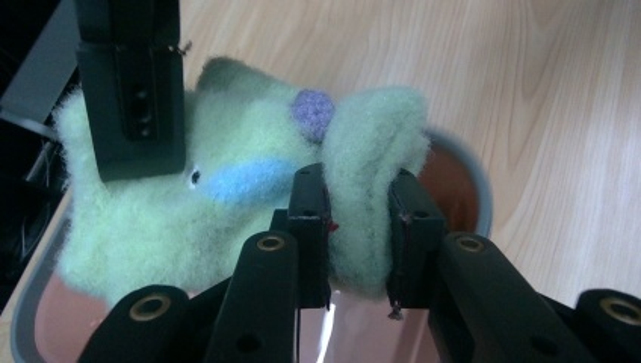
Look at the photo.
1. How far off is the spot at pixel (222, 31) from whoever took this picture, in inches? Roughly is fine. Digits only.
15
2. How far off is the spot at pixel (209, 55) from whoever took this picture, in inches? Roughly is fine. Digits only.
15
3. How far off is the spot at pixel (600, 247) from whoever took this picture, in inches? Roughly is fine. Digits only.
7
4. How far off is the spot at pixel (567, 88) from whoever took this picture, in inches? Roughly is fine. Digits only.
8
